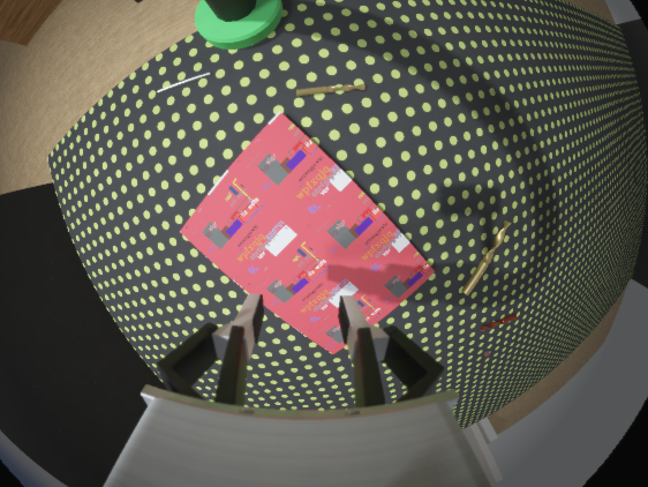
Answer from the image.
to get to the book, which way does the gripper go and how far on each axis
Right 0.2 cm, up 2.5 cm, forward 8.5 cm.

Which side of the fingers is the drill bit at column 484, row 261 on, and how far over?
Right 22.7 cm.

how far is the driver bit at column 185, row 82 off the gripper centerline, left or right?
Left 12.1 cm.

